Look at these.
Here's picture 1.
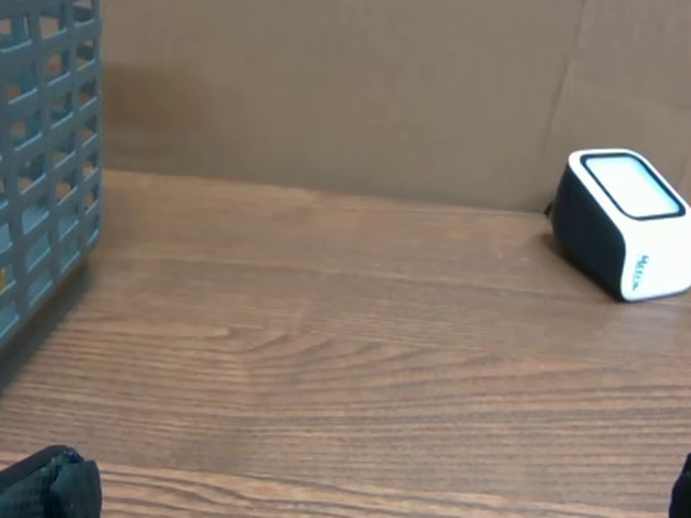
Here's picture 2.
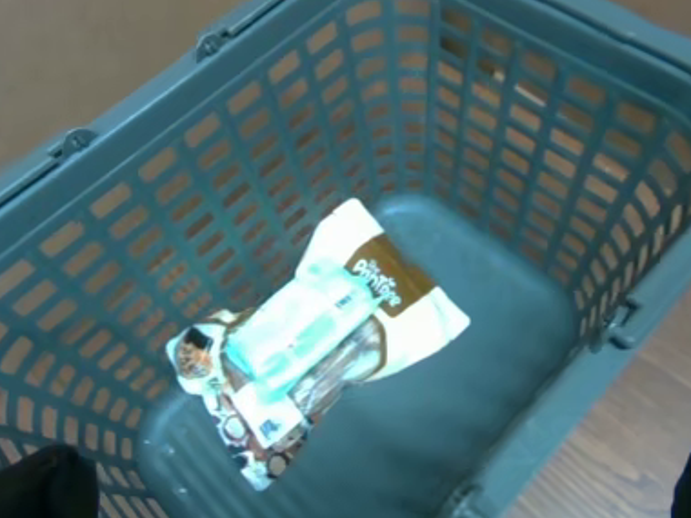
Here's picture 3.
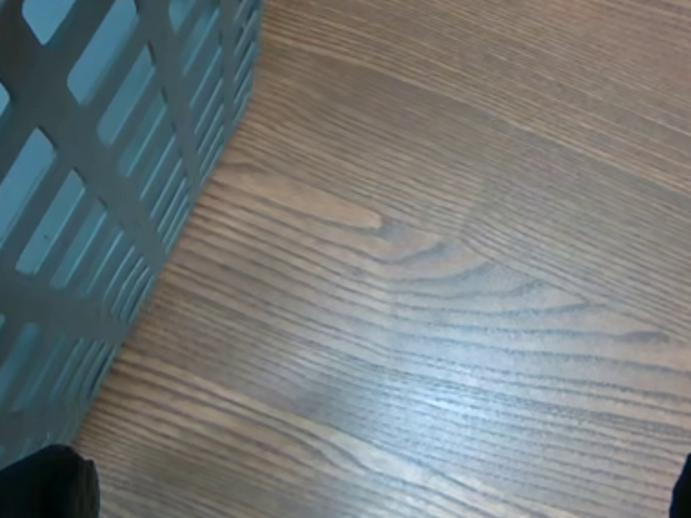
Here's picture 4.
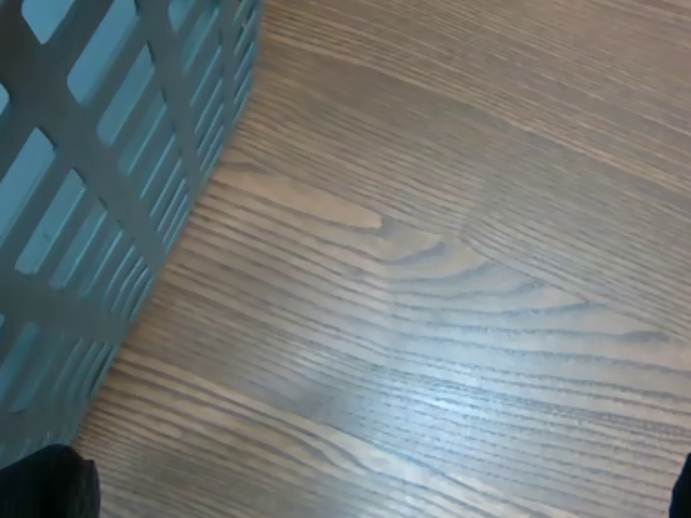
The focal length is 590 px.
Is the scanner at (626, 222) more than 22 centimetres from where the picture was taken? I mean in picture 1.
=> Yes.
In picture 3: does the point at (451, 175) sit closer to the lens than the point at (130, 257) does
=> No.
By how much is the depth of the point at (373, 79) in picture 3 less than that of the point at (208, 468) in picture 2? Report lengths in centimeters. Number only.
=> 11.2
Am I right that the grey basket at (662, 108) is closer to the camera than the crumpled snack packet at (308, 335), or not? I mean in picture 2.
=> Yes.
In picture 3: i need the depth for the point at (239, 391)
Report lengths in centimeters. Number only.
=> 31.6
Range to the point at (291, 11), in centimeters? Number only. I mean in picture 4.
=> 37.3
